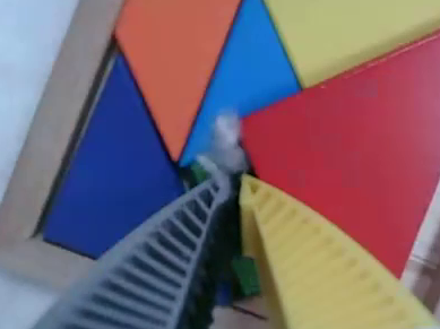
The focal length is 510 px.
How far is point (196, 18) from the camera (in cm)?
12.1
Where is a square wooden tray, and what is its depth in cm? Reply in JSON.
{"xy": [90, 29], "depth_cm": 12.1}
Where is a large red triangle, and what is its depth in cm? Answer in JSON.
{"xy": [382, 143], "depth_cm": 12.0}
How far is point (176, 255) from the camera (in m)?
0.096
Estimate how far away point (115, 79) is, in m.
0.121
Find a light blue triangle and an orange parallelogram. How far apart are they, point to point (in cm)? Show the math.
Light blue triangle: pixel (248, 76), depth ~ 12.2 cm
Orange parallelogram: pixel (180, 8), depth ~ 12.1 cm
Difference across the image ~ 2.3 cm
Depth difference = 12.2 - 12.1 = 0.1 cm
Distance = sqrt(difference across the image**2 + depth difference**2) = sqrt(2.3**2 + 0.1**2) = 2.3 cm
